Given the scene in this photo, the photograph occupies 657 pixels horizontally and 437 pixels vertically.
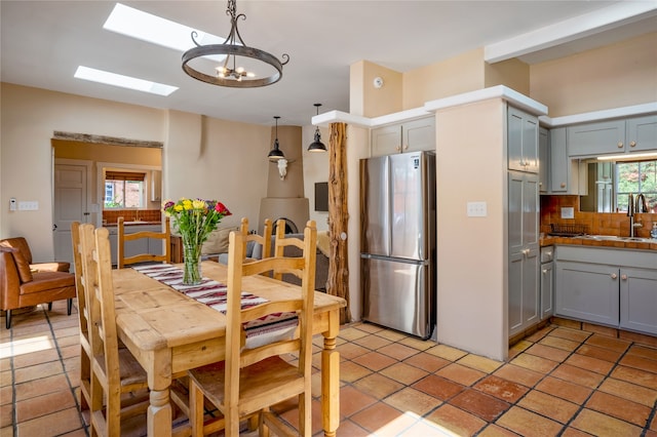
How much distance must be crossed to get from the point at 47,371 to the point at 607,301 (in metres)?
4.56

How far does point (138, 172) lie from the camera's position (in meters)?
8.36

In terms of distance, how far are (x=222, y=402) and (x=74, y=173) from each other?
7534 mm

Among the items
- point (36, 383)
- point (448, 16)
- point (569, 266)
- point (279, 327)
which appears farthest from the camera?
point (569, 266)

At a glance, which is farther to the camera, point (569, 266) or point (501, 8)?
point (569, 266)

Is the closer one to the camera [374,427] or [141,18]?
[374,427]

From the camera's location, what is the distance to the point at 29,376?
257cm

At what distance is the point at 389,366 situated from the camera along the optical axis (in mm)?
2756

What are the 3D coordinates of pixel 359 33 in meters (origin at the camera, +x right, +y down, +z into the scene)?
(0.28, -1.63, 3.24)

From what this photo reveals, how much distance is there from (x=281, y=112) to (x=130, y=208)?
452cm

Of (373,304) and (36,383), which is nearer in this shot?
(36,383)

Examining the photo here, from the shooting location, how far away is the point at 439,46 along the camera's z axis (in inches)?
137

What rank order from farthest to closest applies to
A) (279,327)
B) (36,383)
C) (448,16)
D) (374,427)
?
1. (448,16)
2. (36,383)
3. (374,427)
4. (279,327)

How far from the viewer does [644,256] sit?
3.06m

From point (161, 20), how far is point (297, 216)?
4106 millimetres

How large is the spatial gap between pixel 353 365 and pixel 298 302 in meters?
1.51

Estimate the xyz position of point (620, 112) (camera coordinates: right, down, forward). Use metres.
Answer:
(2.62, -0.95, 3.30)

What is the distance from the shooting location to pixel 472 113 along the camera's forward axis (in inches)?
117

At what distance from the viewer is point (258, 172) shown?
23.2 ft

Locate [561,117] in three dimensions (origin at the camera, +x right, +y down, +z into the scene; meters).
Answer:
(2.38, -1.03, 3.76)

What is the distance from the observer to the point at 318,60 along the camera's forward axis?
3.84 m

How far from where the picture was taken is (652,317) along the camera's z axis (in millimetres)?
3045

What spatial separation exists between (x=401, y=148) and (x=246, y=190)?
3.96 m
